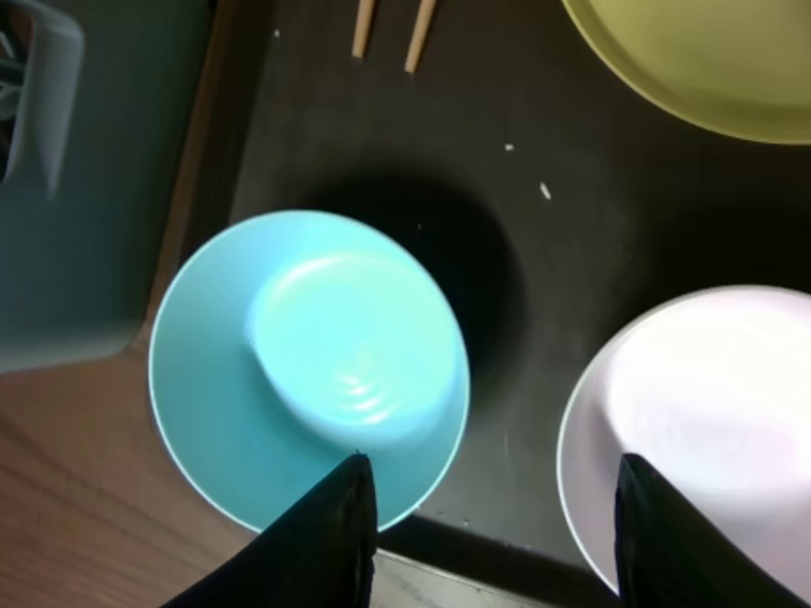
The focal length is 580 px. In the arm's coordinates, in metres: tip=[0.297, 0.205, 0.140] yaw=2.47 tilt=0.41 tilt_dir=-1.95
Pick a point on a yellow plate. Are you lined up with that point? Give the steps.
Yellow plate: at (790, 58)
Spot straight below the gripper: (533, 363)
Gap right in the picture ≈ 0.095 m
Gap up in the picture ≈ 0.118 m
Picture right, in the arm's axes = (cos(yaw), sin(yaw)) = (cos(2.47), sin(2.47)) = (-0.783, 0.622)
Picture up, in the arm's axes = (-sin(yaw), cos(yaw)) = (-0.622, -0.783)
Move = gap right × picture right + gap up × picture up = 0.095 × (-0.783, 0.622) + 0.118 × (-0.622, -0.783) = (-0.148, -0.033) m
New position = tip + move = (0.297, 0.205) + (-0.148, -0.033) = (0.149, 0.172) m
Distance to move = √((-0.148)² + (-0.033)²) = 0.152 m
Lined up (within 0.02 m)? 0.152 ≥ 0.02, so no
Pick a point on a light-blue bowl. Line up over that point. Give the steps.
Light-blue bowl: at (255, 440)
Spot straight below the gripper: (533, 363)
Gap right in the picture ≈ -0.113 m
Gap up in the picture ≈ -0.032 m
Picture right, in the arm's axes = (cos(yaw), sin(yaw)) = (cos(2.47), sin(2.47)) = (-0.783, 0.622)
Picture up, in the arm's axes = (-sin(yaw), cos(yaw)) = (-0.622, -0.783)
Move = gap right × picture right + gap up × picture up = -0.113 × (-0.783, 0.622) + (-0.032) × (-0.622, -0.783) = (0.108, -0.045) m
New position = tip + move = (0.297, 0.205) + (0.108, -0.045) = (0.405, 0.160) m
Distance to move = √(0.108² + (-0.045)²) = 0.117 m
Lined up already (within 0.02 m)? 0.117 ≥ 0.02, so no
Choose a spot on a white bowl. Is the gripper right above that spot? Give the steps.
White bowl: at (747, 386)
Spot straight below the gripper: (533, 363)
Gap right in the picture ≈ 0.084 m
Gap up in the picture ≈ -0.006 m
Picture right, in the arm's axes = (cos(yaw), sin(yaw)) = (cos(2.47), sin(2.47)) = (-0.783, 0.622)
Picture up, in the arm's axes = (-sin(yaw), cos(yaw)) = (-0.622, -0.783)
Move = gap right × picture right + gap up × picture up = 0.084 × (-0.783, 0.622) + (-0.006) × (-0.622, -0.783) = (-0.062, 0.057) m
New position = tip + move = (0.297, 0.205) + (-0.062, 0.057) = (0.235, 0.262) m
Distance to move = √((-0.062)² + 0.057²) = 0.084 m
Lined up (within 0.02 m)? 0.084 ≥ 0.02, so no
